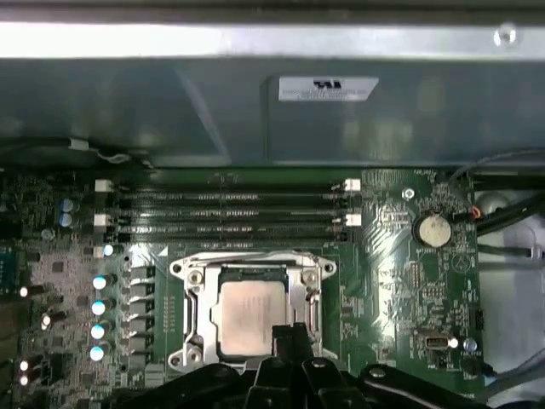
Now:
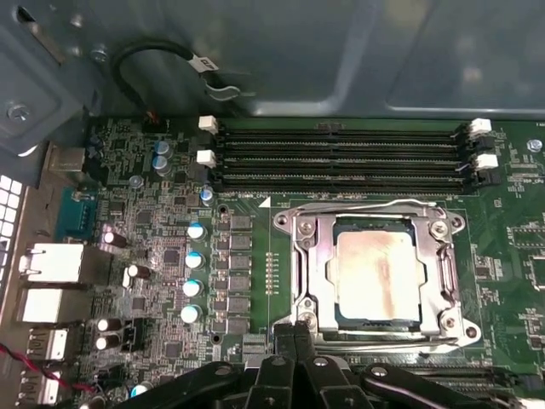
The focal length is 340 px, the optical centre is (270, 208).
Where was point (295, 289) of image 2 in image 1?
[185, 329]
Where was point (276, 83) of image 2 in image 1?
[162, 150]
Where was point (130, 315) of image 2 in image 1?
[51, 351]
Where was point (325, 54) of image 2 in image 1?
[192, 140]
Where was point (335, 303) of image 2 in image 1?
[217, 342]
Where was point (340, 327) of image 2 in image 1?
[222, 359]
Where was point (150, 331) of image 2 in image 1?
[68, 363]
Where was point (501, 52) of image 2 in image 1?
[350, 139]
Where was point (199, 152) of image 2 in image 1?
[96, 217]
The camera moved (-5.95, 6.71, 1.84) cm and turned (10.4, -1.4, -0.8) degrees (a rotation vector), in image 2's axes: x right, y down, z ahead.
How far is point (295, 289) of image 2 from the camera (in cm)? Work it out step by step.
In image 1: (185, 329)
Lens distortion: small
With the camera's turn undone = (185, 329) rotated by (-10.4, 1.4, 0.8) degrees = (185, 402)
Shift in y = 402 - 289 = 113 px
Pixels from centre = 402 - 208 = 194 px
Depth = (focal length × move down - pixels from centre × move ahead) / shift = (340 × 6.71 - 194 × 1.84) / 113 = (2281.4 - 356.96) / 113 = 1924.44 / 113 = 17.0 cm
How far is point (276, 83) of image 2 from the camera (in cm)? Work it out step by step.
In image 1: (162, 150)
Lens distortion: small
With the camera's turn undone = (162, 150) rotated by (-10.4, 1.4, 0.8) degrees = (173, 211)
Shift in y = 211 - 83 = 128 px
Pixels from centre = 211 - 208 = 3 px
Depth = (focal length × move down - pixels from centre × move ahead) / shift = (340 × 6.71 - 3 × 1.84) / 128 = (2281.4 - 5.52) / 128 = 2275.88 / 128 = 17.8 cm
